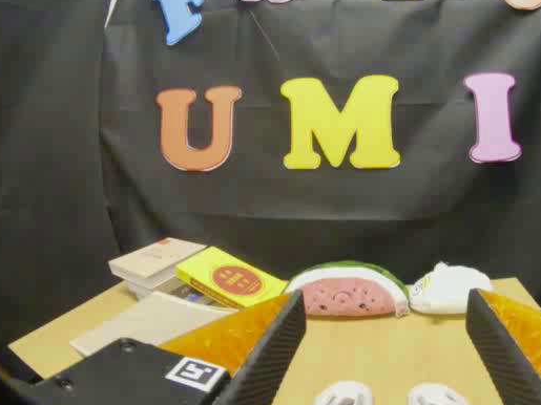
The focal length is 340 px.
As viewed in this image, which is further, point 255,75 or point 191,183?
point 191,183

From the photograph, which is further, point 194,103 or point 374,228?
point 194,103

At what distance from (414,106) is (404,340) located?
0.74m

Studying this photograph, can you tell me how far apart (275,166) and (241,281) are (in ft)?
1.42

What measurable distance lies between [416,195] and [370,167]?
0.559ft

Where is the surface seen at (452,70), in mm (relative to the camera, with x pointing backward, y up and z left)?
(-821, 447, -521)

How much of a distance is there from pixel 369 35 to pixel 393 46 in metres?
0.09

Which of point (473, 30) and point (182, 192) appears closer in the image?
point (473, 30)

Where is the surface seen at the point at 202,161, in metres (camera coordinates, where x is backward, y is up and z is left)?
(-1.161, 0.151, 0.243)

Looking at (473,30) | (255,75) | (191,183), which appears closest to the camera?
(473,30)

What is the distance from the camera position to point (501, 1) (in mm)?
692

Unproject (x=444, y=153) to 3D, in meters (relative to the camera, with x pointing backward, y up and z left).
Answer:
(-0.882, 0.157, -0.504)

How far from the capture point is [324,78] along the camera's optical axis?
0.97 metres

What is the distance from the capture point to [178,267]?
0.86 m

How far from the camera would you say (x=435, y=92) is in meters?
0.86

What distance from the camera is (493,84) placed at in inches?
30.65

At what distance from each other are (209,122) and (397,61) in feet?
2.18

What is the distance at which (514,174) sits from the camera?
2.699 feet

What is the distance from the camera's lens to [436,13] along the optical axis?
2.602 feet

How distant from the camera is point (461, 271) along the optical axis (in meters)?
0.68

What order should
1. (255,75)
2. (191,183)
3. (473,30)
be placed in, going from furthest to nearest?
(191,183)
(255,75)
(473,30)

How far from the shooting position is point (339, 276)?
0.76 meters

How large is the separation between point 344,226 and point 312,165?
235mm
